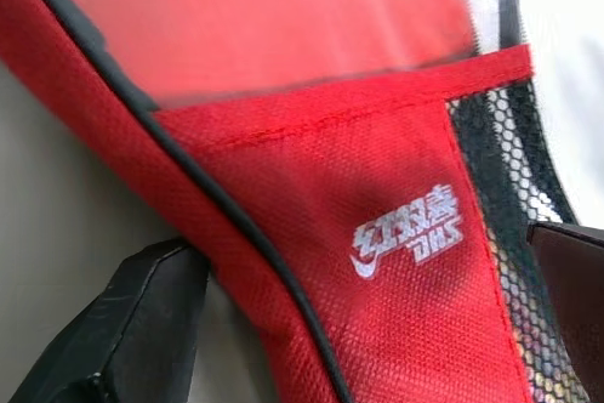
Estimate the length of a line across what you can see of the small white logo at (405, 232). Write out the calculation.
Actual size: about 1.4 cm
Edges: (394, 210), (421, 262)
Apparent size = sqrt((421 - 394)^2 + (262 - 210)^2) = 59 px
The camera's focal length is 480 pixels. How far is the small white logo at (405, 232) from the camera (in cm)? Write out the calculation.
Distance = focal length * actual size / apparent size = 480 * 1.4 / 59 = 11.4 cm
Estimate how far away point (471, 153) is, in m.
0.136
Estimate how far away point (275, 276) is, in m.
0.088
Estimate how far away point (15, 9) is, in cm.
6.9
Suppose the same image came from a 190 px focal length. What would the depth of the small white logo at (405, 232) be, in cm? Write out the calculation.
Distance = focal length * actual size / apparent size = 190 * 1.4 / 59 = 4.5 cm
